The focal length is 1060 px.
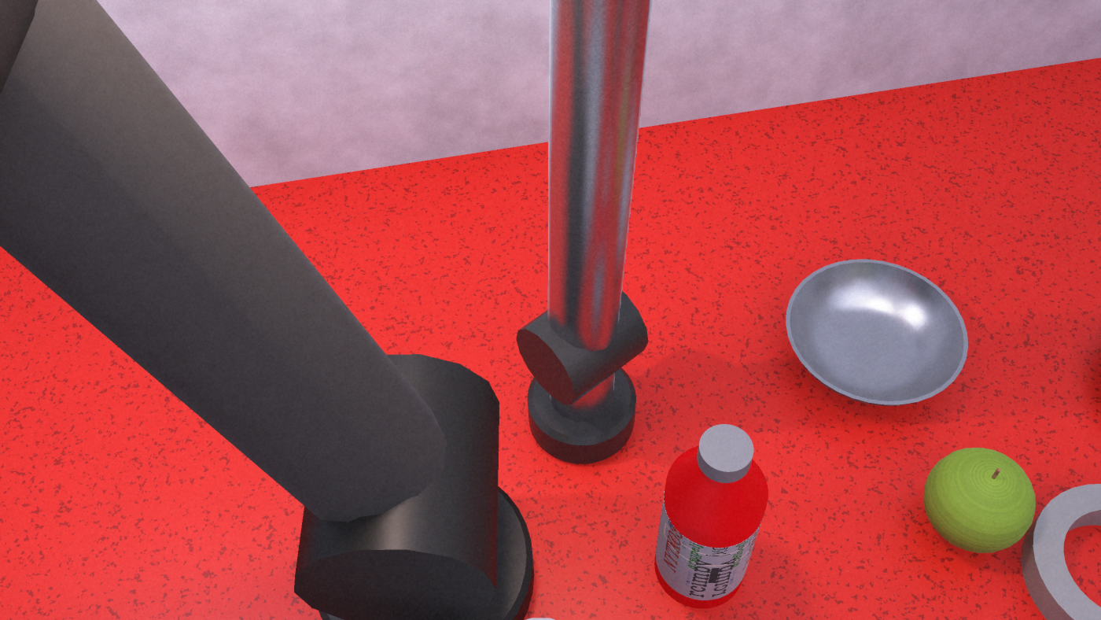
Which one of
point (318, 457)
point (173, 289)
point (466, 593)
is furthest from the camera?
point (466, 593)

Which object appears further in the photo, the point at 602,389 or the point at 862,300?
the point at 862,300

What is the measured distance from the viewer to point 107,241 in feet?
1.22

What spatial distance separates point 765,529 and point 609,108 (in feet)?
1.18

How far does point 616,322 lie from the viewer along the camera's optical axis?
2.183ft

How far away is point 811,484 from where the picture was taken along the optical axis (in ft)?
2.46

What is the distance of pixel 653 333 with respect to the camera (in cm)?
83.0

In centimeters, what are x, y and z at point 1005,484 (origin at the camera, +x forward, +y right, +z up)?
(67.8, 29.0, -11.1)

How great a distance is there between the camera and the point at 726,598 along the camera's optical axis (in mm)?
694

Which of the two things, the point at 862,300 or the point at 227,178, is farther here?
the point at 862,300

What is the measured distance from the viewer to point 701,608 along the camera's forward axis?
0.70m

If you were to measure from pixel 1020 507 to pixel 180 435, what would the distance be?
583 mm

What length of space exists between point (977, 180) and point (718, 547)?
0.48m

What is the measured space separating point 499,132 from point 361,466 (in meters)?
0.48

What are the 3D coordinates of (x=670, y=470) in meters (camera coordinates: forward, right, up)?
(0.630, 0.071, -0.095)

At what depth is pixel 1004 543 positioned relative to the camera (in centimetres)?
68.2

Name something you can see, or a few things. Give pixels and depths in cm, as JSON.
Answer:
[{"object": "bottle", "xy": [710, 518], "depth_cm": 60.3}]

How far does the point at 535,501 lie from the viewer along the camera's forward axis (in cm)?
74.7
